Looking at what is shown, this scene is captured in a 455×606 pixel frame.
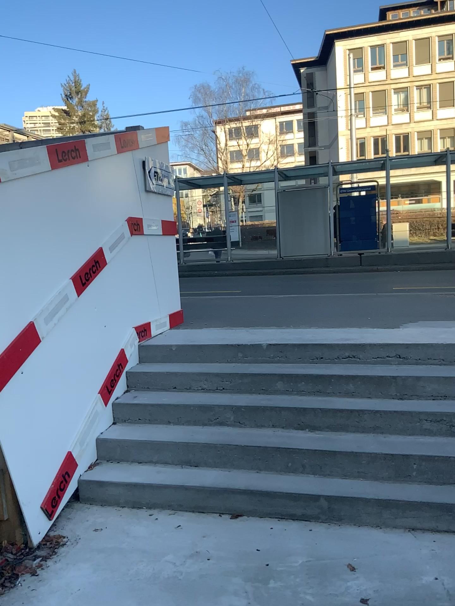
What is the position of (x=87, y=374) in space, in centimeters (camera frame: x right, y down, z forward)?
(-99, 56, 361)

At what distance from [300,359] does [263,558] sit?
5.47 feet

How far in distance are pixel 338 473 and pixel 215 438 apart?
844 millimetres

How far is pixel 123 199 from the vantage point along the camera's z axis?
437cm

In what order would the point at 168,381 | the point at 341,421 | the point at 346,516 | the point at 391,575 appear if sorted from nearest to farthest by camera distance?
the point at 391,575 → the point at 346,516 → the point at 341,421 → the point at 168,381

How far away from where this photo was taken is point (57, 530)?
2967mm

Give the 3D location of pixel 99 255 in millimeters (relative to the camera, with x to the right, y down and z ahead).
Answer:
(-971, -312, 3857)

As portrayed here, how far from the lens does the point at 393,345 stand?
3893 millimetres

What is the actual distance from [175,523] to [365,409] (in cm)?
143

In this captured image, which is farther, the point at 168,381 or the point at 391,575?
the point at 168,381

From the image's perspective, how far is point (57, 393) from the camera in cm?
320

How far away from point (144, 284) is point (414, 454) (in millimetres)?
2808

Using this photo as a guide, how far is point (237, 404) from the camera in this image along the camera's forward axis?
3.64 metres

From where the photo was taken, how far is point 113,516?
10.2ft

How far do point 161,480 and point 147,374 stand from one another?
1011 mm

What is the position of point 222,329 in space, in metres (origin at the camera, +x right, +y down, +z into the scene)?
(-0.03, 0.30, 4.60)

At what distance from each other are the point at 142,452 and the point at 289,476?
3.37ft

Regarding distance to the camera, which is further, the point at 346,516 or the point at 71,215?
the point at 71,215

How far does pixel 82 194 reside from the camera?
3615 millimetres

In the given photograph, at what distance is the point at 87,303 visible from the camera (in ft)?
12.0

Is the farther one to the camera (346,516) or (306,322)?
(306,322)

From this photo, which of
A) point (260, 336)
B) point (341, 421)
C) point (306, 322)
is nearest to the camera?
point (341, 421)

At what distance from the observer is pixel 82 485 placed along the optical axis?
332cm
